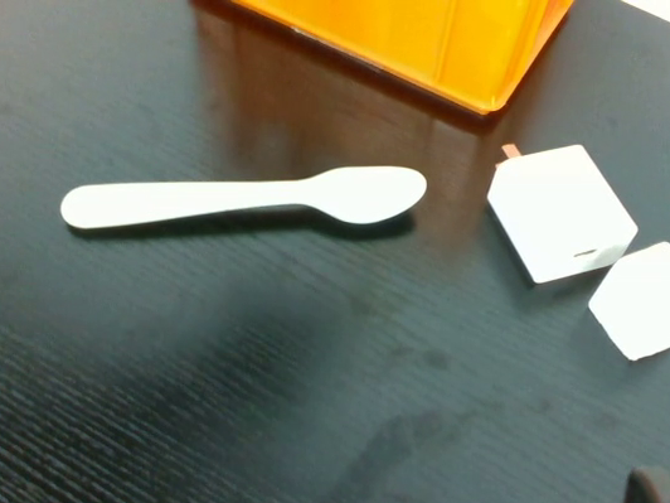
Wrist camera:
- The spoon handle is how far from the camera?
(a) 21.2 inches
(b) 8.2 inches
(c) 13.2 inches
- c
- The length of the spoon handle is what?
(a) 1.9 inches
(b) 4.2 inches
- b
